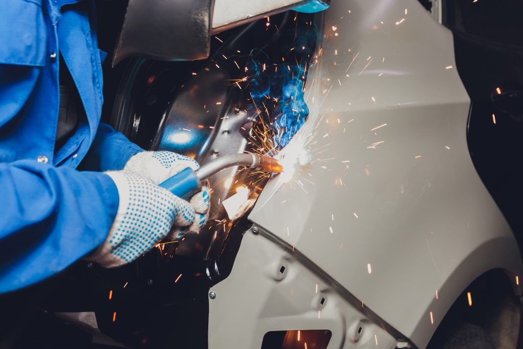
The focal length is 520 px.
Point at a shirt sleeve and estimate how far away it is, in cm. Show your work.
Pixel: (109, 150)
Endpoints: (80, 166), (129, 140)
Size in pixels = √((129 − 80)² + (166 − 140)²) = 55 px
Physical size ≈ 9.1 cm
Depth = focal length × physical size / size in pixels = 520 × 9.1 / 55 = 86.0 cm
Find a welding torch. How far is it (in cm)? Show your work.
Pixel: (224, 161)
Endpoints: (159, 186), (275, 158)
Size in pixels = √((275 − 159)² + (186 − 158)²) = 119 px
Physical size ≈ 16.4 cm
Depth = focal length × physical size / size in pixels = 520 × 16.4 / 119 = 71.7 cm
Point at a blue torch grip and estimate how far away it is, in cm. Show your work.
Pixel: (183, 183)
Endpoints: (159, 186), (200, 182)
Size in pixels = √((200 − 159)² + (186 − 182)²) = 41 px
Physical size ≈ 5.7 cm
Depth = focal length × physical size / size in pixels = 520 × 5.7 / 41 = 72.3 cm
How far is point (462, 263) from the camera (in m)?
0.82
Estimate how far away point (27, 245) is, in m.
0.60
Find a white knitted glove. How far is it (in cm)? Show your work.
Pixel: (139, 219)
Endpoints: (102, 265), (165, 190)
Size in pixels = √((165 − 102)² + (265 − 190)²) = 98 px
Physical size ≈ 12.7 cm
Depth = focal length × physical size / size in pixels = 520 × 12.7 / 98 = 67.4 cm
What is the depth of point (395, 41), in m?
0.81
